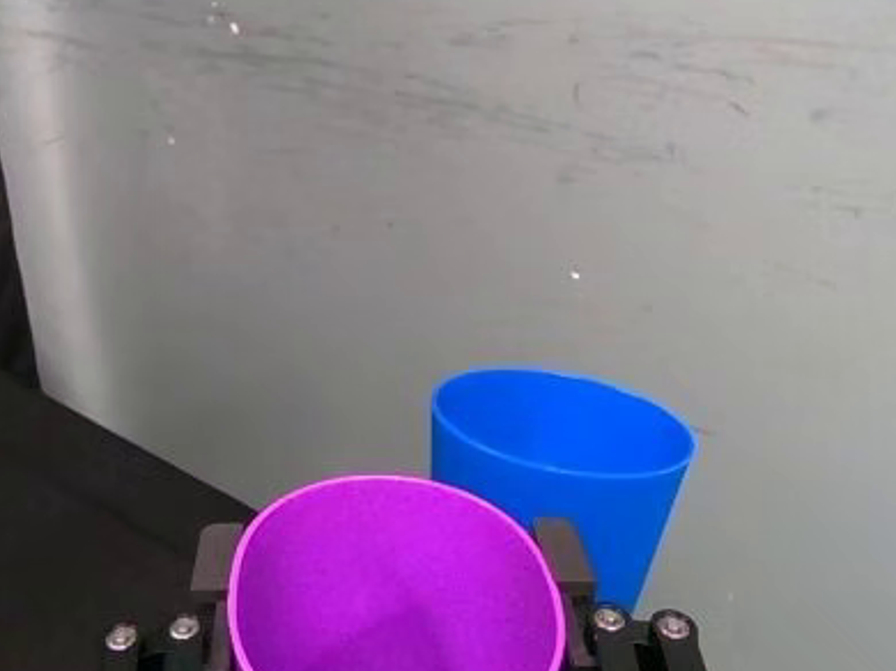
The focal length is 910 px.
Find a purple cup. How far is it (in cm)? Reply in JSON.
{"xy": [391, 651], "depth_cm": 17.2}
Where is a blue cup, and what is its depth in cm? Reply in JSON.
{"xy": [564, 444], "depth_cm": 26.8}
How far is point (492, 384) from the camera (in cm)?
26.6
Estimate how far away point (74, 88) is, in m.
0.92
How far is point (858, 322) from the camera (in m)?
0.54
